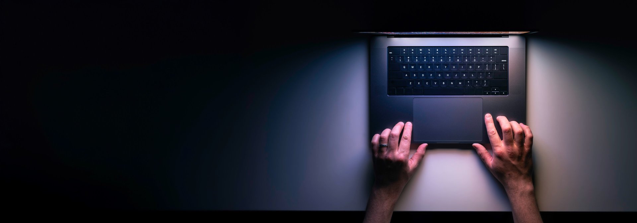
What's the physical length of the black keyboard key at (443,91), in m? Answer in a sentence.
The longest visible dimension of the black keyboard key at (443,91) is 0.095 m.
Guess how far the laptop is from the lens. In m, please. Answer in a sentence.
The z-distance from the camera to the laptop is 0.760 m.
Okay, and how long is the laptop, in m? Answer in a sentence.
The longest measurement of the laptop is around 0.355 m.
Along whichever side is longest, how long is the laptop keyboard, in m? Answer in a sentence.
End to end, the laptop keyboard spans about 0.276 m.
